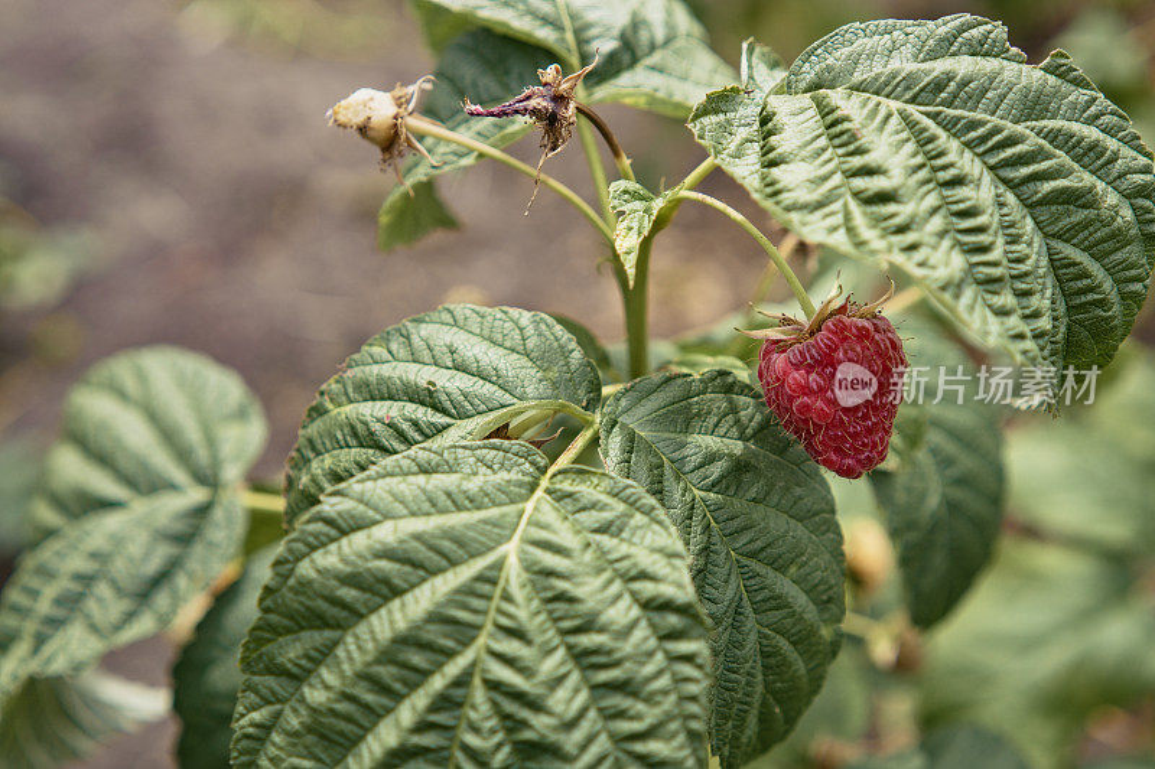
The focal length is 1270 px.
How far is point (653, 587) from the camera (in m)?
0.145
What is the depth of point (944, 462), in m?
0.227
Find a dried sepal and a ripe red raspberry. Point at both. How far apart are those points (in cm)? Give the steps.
Dried sepal: pixel (543, 108), depth: about 16.1 cm
Ripe red raspberry: pixel (836, 384), depth: about 16.0 cm
Offset across the image: about 5.1 cm
Depth offset = 16.1 - 16.0 = 0.1 cm
Distance = sqrt(offset across the image^2 + depth offset^2) = sqrt(5.1^2 + 0.1^2) = 5.1 cm
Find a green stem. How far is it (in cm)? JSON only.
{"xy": [514, 165], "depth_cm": 18.3}
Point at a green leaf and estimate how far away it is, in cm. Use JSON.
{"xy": [739, 541], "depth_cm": 16.1}
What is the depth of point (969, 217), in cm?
14.8
